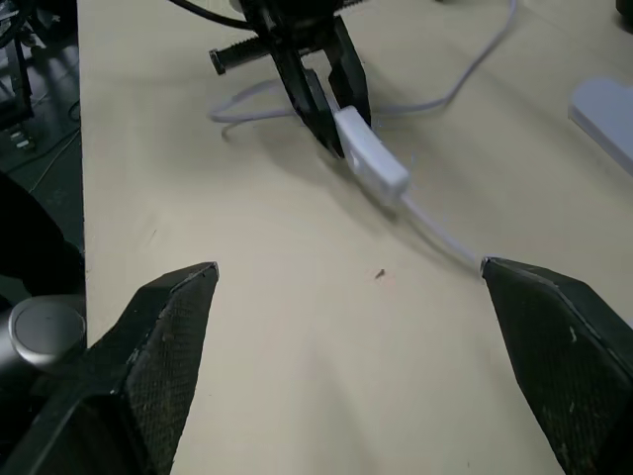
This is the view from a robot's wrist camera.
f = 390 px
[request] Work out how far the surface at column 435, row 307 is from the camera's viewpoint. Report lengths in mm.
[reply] 201 millimetres
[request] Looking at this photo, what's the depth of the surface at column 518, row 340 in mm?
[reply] 85 millimetres
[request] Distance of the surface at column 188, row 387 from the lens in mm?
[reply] 80 millimetres
